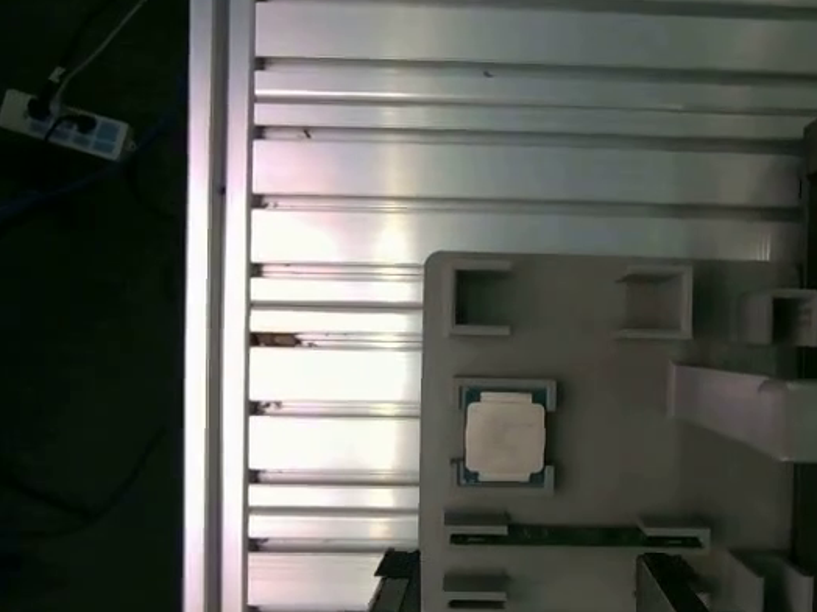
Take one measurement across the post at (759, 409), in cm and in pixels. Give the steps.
Real size ≈ 2.9 cm
Edges: (755, 451), (763, 375)
Size in pixels = sqrt((763 - 755)^2 + (451 - 375)^2) = 76 px
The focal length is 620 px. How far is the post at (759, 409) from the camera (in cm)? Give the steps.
Depth = focal length * real size / size in pixels = 620 * 2.9 / 76 = 23.7 cm
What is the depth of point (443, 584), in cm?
34.1
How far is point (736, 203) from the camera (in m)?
0.358
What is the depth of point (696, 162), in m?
0.357
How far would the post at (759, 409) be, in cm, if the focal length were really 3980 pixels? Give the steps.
Depth = focal length * real size / size in pixels = 3980 * 2.9 / 76 = 151.9 cm
